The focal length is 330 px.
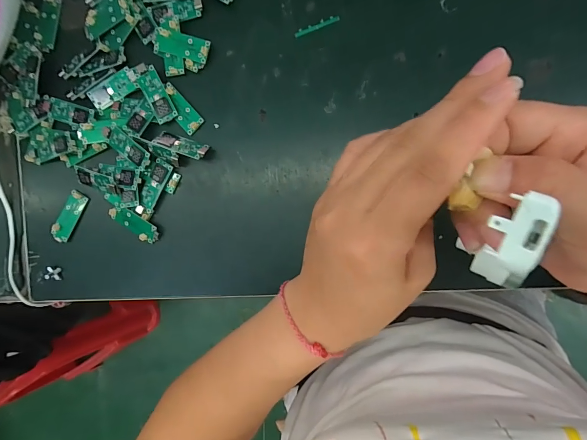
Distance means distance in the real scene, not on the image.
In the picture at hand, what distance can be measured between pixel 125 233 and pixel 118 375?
1.117m

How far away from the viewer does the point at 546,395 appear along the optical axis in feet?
0.787

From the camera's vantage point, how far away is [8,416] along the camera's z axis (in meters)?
1.233

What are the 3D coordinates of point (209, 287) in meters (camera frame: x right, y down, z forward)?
(-0.076, 0.061, 0.298)

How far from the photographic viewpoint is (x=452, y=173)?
0.120 m

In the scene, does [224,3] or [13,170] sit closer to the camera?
[224,3]

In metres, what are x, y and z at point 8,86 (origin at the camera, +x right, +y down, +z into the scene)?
(-0.272, -0.127, 0.309)

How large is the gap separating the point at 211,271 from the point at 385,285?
0.195m

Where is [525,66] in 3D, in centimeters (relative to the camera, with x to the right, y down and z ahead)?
(17.1, -11.3, 24.8)

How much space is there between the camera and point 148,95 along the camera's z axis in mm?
284

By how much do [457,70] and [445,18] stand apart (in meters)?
0.042

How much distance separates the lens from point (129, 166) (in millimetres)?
293

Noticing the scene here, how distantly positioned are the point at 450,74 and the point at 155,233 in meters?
0.275

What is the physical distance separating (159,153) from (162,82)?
0.062 meters

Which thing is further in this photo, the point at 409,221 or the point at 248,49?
the point at 248,49

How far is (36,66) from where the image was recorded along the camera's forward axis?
29.9 cm

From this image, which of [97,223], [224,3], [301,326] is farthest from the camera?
[97,223]

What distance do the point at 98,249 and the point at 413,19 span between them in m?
0.337

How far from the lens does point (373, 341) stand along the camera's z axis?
0.313 metres

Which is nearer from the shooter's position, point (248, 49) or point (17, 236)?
point (248, 49)

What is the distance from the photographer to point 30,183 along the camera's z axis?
32.0cm

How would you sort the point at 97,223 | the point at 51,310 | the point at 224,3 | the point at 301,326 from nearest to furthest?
the point at 301,326
the point at 224,3
the point at 97,223
the point at 51,310

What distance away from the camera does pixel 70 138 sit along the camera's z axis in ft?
0.973
